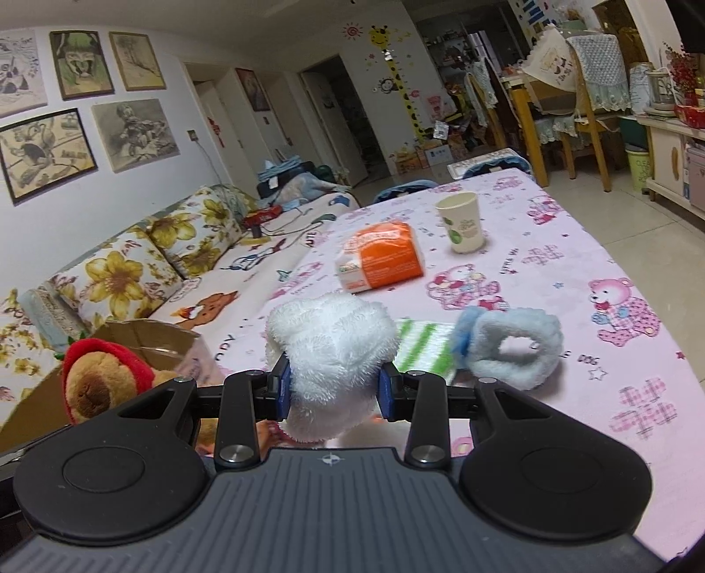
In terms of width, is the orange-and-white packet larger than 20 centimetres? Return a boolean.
false
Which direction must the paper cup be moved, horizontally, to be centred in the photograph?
left
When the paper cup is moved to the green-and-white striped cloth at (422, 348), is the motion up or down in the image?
down
